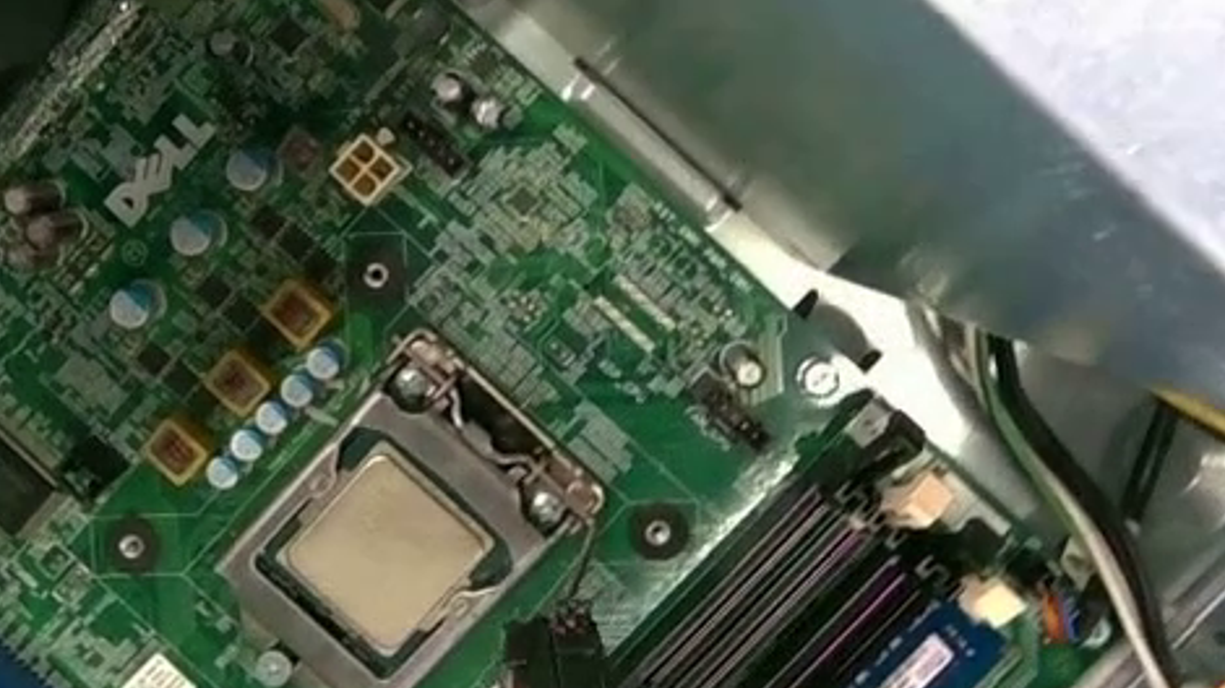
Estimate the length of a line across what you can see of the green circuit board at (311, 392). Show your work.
Actual size ≈ 15.9 cm
Endpoints: (54, 686), (565, 104)
Size in the image = sqrt((565 - 54)^2 + (686 - 104)^2) = 774 px
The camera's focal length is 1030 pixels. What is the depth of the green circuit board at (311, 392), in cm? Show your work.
Depth = focal length * actual size / size in the image = 1030 * 15.9 / 774 = 21.2 cm
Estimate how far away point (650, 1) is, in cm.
11.5
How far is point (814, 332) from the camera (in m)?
0.201
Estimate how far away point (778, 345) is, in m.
0.201
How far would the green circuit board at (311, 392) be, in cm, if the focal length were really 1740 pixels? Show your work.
Depth = focal length * actual size / size in the image = 1740 * 15.9 / 774 = 35.7 cm
